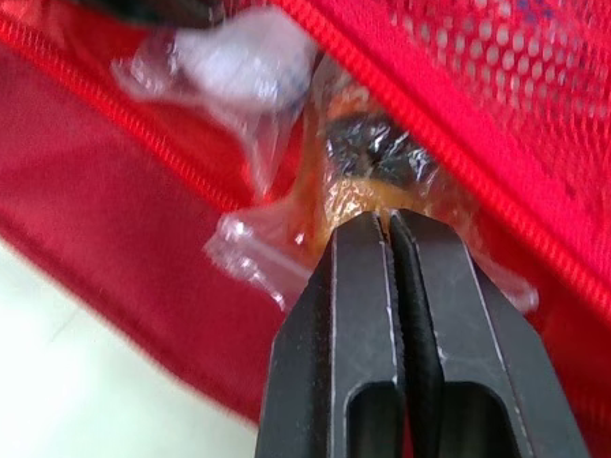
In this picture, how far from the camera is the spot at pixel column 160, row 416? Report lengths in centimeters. 10.6
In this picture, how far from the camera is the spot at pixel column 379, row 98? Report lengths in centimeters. 7.5
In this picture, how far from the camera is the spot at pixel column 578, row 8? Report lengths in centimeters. 12.0
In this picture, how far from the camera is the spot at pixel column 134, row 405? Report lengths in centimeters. 10.7
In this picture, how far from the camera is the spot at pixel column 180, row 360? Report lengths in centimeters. 10.8
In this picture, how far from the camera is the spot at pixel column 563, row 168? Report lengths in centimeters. 10.3
